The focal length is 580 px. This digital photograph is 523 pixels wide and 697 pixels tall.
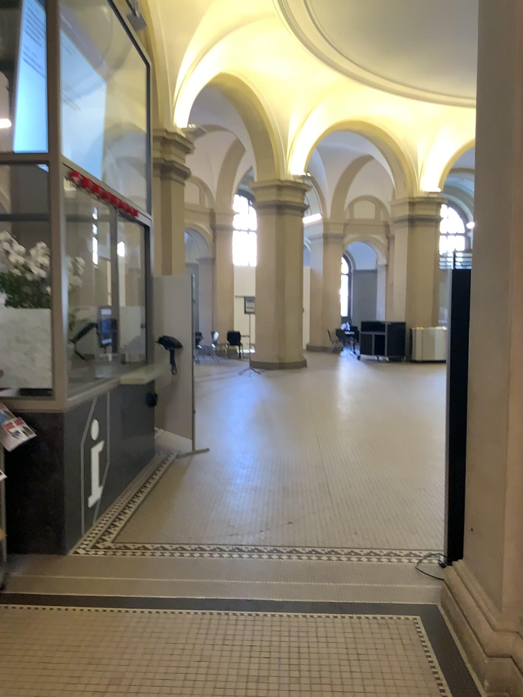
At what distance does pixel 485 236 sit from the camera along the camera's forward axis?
2.69 m

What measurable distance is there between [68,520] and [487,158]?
10.4ft

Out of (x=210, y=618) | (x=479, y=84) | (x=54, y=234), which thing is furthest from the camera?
(x=54, y=234)

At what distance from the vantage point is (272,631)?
277cm

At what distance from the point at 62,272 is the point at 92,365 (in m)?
1.17

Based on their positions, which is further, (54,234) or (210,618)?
(54,234)

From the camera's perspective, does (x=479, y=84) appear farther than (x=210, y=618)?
No

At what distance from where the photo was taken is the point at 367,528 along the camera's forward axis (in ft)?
13.3

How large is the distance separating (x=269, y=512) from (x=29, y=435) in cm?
182

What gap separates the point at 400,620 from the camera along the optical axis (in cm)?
286

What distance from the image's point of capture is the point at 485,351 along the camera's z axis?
270 cm

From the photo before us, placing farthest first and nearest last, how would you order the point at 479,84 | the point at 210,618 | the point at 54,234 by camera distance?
the point at 54,234 > the point at 210,618 > the point at 479,84

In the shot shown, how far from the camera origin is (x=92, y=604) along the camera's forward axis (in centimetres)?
302

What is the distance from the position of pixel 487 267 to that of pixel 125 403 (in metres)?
3.21

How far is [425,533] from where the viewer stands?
3.95 meters

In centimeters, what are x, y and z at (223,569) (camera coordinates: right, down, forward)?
(-22, 135, 343)

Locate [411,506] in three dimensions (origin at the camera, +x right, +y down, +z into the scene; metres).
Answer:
(1.15, 1.27, 4.43)

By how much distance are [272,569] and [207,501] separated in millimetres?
1205

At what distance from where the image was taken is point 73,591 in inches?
124

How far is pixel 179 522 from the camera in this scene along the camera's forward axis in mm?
4121

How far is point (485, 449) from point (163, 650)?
1721mm

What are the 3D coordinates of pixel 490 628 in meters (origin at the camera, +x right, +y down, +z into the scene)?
(0.96, 1.21, 2.43)
